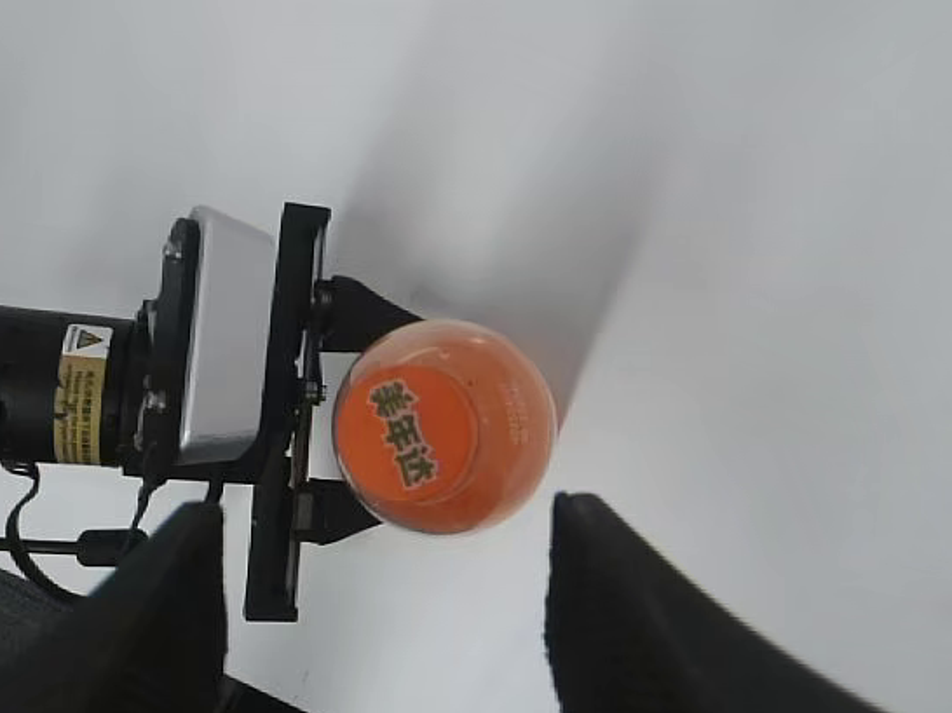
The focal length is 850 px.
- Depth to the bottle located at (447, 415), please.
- About 0.175 m
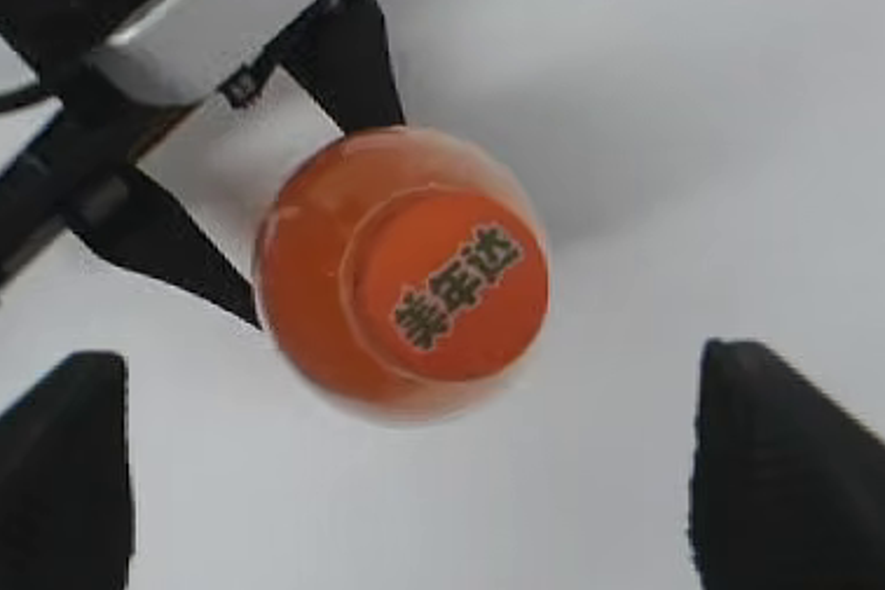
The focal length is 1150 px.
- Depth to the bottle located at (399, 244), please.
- About 0.173 m
